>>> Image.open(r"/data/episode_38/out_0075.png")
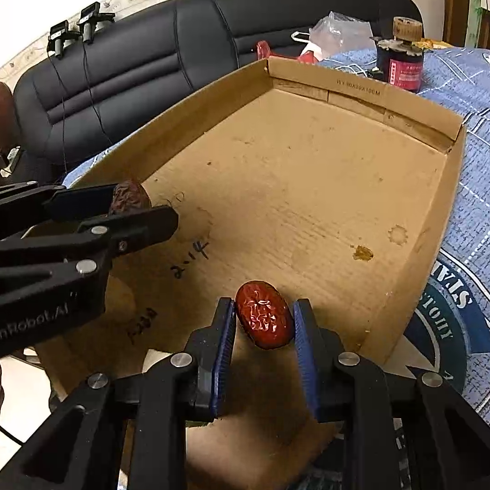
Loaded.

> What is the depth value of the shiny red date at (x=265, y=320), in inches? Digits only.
4.3
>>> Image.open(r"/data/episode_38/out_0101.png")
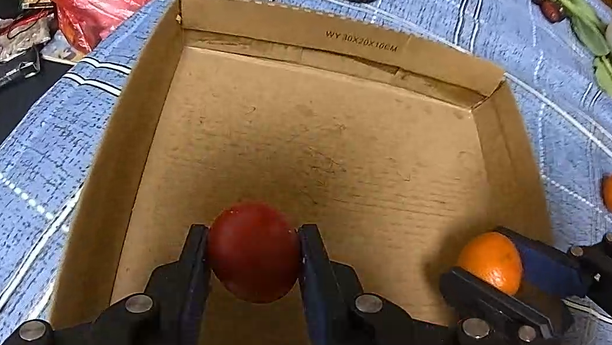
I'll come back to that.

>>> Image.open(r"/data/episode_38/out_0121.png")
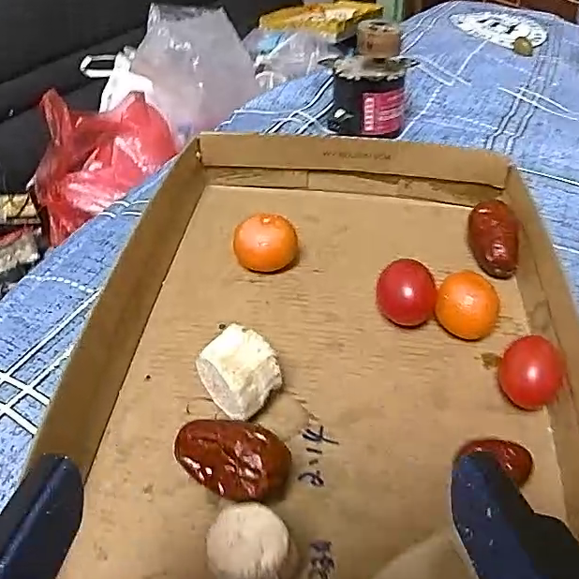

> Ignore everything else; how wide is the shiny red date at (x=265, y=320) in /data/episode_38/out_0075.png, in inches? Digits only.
0.9
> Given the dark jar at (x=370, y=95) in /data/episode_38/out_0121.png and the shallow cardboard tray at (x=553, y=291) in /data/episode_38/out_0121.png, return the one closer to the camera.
shallow cardboard tray
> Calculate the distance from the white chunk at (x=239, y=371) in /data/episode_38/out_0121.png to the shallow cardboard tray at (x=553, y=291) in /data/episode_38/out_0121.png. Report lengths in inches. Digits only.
6.2
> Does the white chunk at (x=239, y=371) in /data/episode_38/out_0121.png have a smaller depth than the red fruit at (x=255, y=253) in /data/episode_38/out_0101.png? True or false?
false
